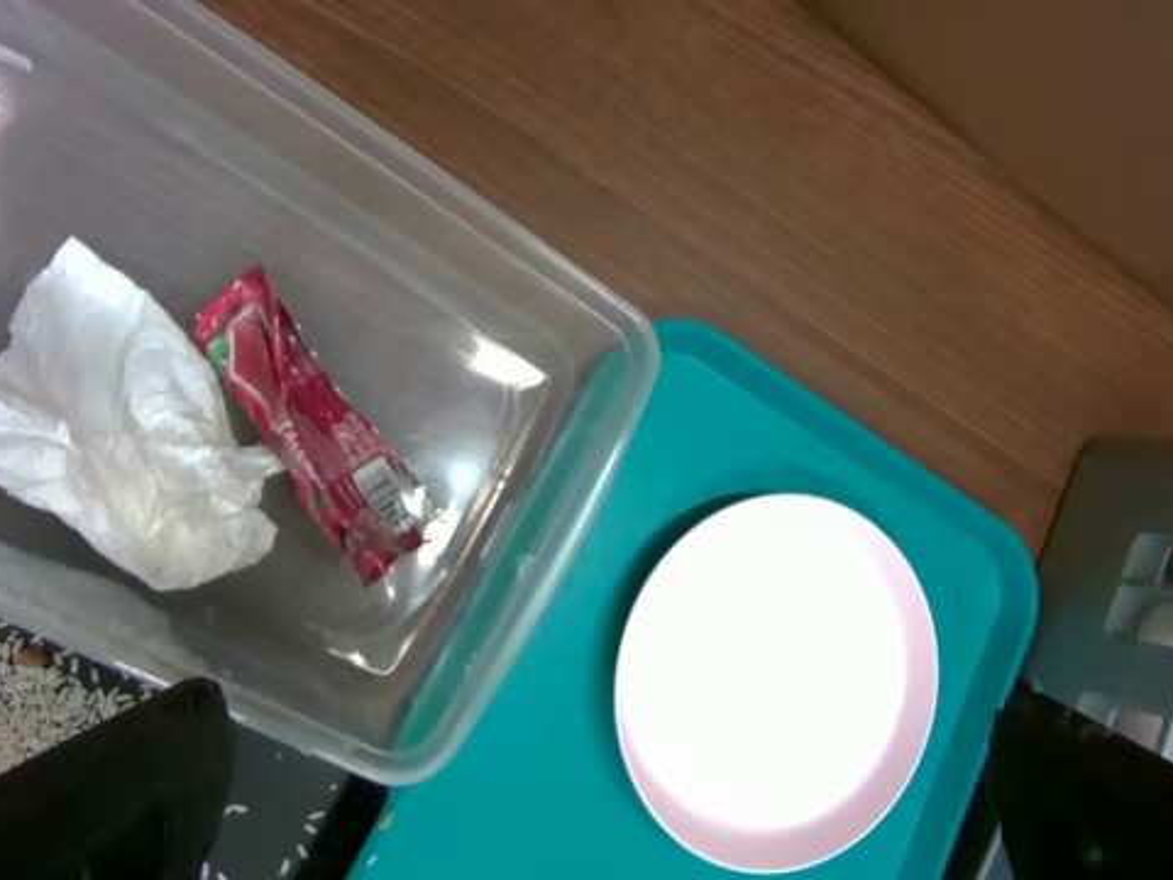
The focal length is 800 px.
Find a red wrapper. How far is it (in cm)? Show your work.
Pixel: (360, 492)
Edge pixels: (219, 299), (403, 552)
Size in the image = √((403 - 219)² + (552 - 299)²) = 313 px
Real size ≈ 12.7 cm
Depth = focal length × real size / size in the image = 800 × 12.7 / 313 = 32.5 cm
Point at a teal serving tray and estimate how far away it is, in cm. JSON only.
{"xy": [529, 815], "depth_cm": 36.9}
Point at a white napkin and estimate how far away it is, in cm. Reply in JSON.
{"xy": [89, 426], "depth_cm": 28.5}
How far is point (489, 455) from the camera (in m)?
0.37
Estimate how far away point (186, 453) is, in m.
0.30
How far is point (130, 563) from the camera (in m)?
0.29
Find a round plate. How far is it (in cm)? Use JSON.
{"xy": [778, 651], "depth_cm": 41.6}
